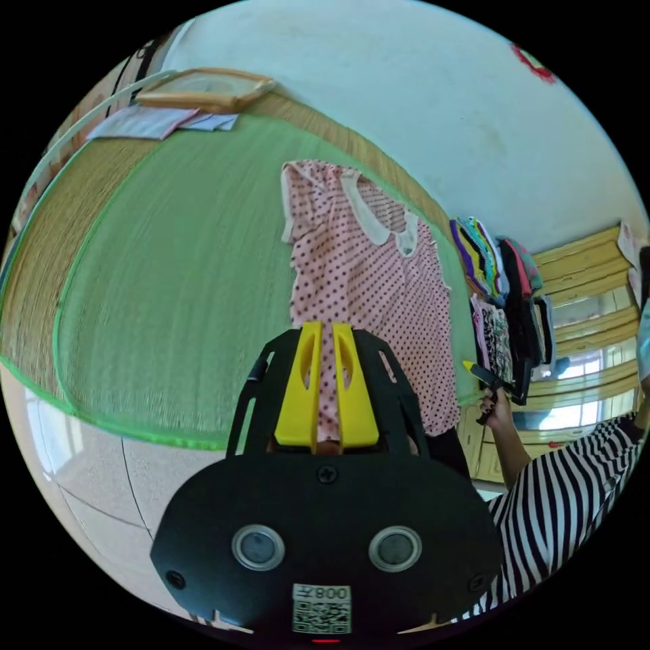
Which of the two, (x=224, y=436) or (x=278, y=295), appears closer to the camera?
(x=224, y=436)

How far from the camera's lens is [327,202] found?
35.6cm

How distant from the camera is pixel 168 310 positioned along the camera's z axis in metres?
0.20

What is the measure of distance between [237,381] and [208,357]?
0.164ft

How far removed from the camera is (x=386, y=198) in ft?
1.73

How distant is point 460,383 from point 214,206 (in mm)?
870

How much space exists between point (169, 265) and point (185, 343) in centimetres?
11.4

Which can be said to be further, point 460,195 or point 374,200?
point 460,195

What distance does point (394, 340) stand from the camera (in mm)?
406

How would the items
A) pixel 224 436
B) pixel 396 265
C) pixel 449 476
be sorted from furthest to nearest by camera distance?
1. pixel 396 265
2. pixel 224 436
3. pixel 449 476

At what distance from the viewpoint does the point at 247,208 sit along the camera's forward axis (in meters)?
0.28

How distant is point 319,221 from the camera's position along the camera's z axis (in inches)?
13.52

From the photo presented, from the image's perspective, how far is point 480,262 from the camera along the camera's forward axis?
2.537 feet

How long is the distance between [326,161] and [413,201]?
461 millimetres

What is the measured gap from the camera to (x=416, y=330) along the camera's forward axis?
46.7 cm

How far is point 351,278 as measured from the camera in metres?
0.36

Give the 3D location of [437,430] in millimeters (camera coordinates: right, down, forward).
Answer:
(300, 275, 428)

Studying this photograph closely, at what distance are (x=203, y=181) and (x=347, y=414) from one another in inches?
16.14

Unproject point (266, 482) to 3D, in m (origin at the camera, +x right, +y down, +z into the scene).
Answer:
(-0.018, 0.045, 0.044)

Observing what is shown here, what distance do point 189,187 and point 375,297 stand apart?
424 mm

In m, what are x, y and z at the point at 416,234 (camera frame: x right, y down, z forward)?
(0.305, -0.331, 0.571)

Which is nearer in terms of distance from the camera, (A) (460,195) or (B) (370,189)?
(B) (370,189)

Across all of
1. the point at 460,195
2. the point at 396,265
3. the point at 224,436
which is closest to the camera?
the point at 224,436
